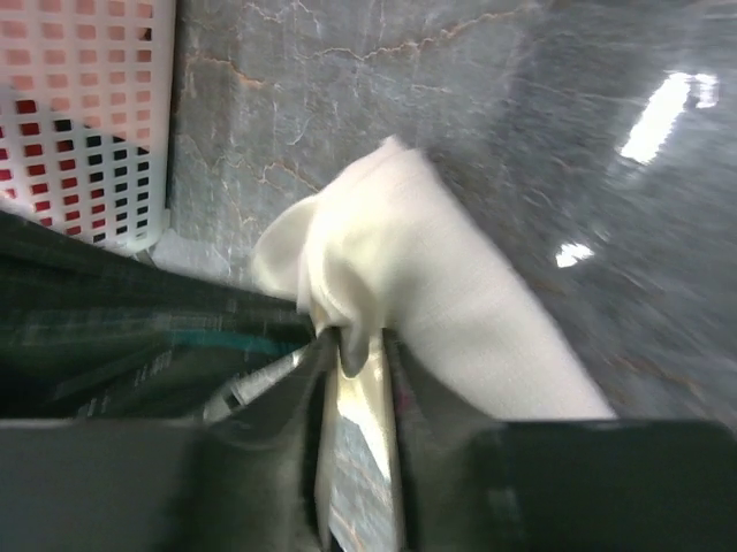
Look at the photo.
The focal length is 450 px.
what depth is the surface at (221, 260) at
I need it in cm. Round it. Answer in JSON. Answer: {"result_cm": 26}
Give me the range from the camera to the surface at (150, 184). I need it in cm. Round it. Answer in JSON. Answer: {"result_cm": 27}
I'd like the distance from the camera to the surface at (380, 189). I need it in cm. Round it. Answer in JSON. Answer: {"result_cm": 12}
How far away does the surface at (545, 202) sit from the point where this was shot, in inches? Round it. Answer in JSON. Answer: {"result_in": 4}
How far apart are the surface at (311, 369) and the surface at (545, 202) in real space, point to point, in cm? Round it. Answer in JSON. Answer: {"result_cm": 7}
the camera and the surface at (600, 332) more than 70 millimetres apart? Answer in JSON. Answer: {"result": true}
